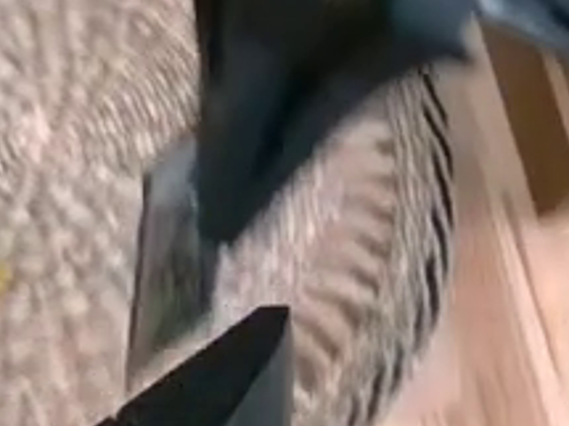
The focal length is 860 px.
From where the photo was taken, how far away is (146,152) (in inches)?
15.40

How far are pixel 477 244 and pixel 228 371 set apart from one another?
0.33 m

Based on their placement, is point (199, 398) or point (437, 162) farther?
point (437, 162)

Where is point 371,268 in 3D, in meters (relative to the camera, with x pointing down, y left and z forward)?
(0.025, -0.041, 0.391)

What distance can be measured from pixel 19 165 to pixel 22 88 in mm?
37

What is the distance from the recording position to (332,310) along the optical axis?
0.38 metres

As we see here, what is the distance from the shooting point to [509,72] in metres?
0.43

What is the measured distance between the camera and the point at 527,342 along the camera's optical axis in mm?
390

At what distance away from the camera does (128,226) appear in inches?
14.84

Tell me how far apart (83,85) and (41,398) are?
139mm

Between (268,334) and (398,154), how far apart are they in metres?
0.33

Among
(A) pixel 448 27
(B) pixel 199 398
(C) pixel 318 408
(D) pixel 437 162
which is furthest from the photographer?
(D) pixel 437 162

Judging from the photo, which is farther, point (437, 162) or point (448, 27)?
point (437, 162)

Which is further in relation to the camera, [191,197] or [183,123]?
[183,123]

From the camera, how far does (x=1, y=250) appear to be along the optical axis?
1.194 ft

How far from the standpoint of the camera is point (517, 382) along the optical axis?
0.38 m

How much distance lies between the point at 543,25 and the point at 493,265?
0.715 ft

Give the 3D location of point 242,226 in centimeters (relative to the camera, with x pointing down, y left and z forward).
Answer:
(0.3, 1.0, 21.3)

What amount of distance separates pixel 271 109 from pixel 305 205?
0.639ft

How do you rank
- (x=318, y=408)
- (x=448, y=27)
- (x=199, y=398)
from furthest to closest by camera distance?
(x=318, y=408), (x=448, y=27), (x=199, y=398)

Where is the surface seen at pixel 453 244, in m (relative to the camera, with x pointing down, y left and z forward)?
(0.015, -0.081, 0.402)

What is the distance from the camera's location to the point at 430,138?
421 mm

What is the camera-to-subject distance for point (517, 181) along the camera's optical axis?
42.3 cm
